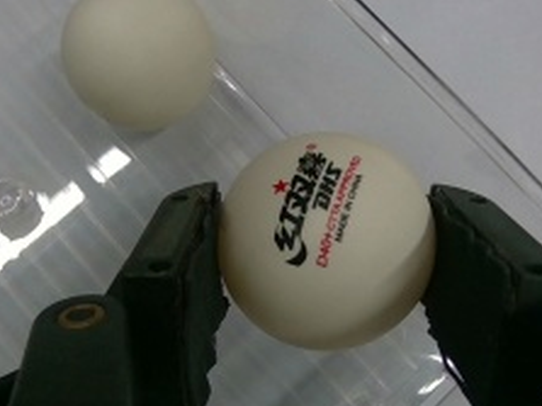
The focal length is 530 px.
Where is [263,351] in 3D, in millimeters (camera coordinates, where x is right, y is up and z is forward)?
(-2, -43, 151)

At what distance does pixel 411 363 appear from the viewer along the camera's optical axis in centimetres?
15.2

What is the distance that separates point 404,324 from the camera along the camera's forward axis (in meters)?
0.154

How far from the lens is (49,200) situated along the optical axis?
156 mm

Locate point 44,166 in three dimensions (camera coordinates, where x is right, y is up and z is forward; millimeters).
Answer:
(-68, 11, 158)

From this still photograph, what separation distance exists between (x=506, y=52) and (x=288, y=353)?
120 mm

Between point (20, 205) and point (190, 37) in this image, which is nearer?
point (190, 37)

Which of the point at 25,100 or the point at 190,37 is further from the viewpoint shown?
the point at 25,100

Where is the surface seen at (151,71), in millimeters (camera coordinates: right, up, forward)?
(-28, 31, 124)

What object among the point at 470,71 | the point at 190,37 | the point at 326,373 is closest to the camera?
the point at 190,37

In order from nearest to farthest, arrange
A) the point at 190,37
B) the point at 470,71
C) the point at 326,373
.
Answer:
the point at 190,37
the point at 326,373
the point at 470,71

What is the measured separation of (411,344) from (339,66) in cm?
8.8

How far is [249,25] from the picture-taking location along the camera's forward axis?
16.9cm

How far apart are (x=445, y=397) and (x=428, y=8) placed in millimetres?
123

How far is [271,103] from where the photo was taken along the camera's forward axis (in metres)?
0.165

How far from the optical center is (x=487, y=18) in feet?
0.572

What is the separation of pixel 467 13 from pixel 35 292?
0.531 ft

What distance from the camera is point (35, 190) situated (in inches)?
6.16

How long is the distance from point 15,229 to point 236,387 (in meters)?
0.079

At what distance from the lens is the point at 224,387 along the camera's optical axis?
149 mm

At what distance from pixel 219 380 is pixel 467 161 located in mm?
100

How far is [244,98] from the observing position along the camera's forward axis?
165 mm
